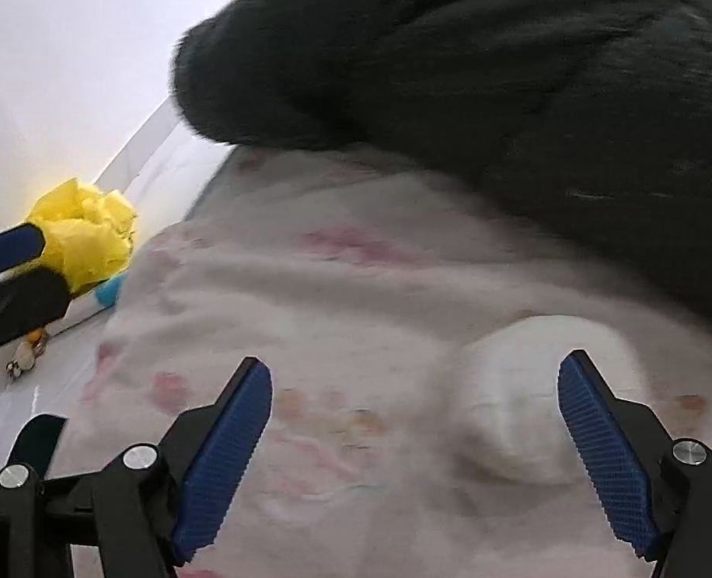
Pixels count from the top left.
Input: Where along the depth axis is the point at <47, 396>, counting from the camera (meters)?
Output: 0.852 metres
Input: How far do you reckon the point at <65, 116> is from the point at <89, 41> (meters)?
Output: 0.236 metres
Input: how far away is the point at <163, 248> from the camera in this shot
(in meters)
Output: 0.289 metres
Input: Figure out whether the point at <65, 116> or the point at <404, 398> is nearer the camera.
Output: the point at <404, 398>
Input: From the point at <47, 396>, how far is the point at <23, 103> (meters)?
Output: 0.697 metres
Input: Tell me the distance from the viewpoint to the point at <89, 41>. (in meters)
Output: 1.075 metres
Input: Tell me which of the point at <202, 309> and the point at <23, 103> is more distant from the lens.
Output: the point at <23, 103>
